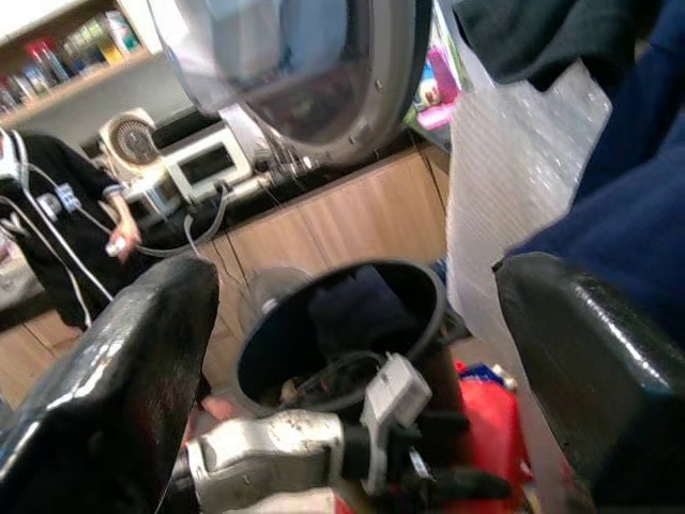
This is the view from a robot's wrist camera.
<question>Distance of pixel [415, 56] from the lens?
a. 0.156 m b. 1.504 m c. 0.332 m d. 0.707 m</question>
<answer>c</answer>
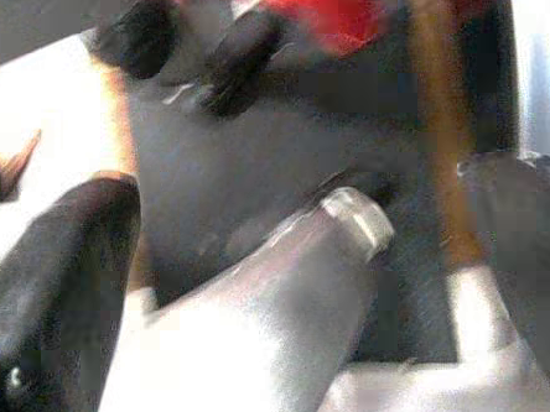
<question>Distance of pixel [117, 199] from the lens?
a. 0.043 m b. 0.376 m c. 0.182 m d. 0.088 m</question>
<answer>d</answer>
